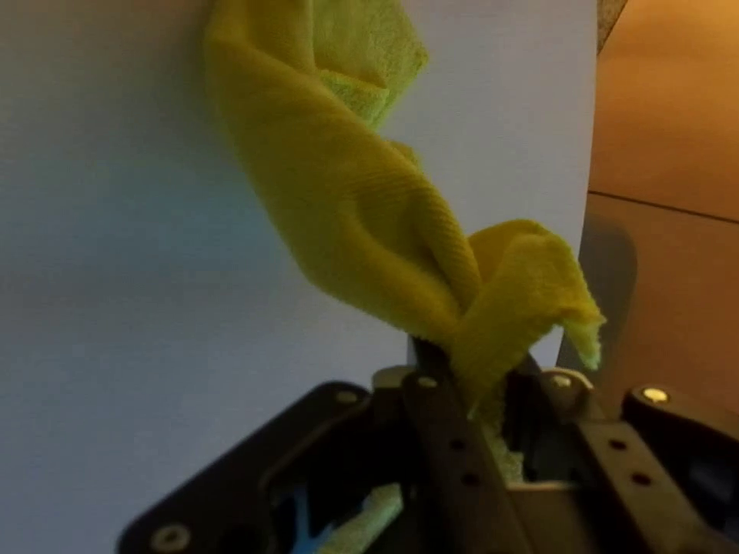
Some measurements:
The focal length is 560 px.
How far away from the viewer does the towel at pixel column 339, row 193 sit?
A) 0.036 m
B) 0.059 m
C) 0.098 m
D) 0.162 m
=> D
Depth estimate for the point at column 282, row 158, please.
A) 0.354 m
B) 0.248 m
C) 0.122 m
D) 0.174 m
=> D
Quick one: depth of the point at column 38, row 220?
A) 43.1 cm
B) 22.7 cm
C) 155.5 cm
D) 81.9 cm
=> B
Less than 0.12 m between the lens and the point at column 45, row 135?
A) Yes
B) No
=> B
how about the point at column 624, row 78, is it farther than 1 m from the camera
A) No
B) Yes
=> B
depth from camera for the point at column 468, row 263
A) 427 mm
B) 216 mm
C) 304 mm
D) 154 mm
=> D
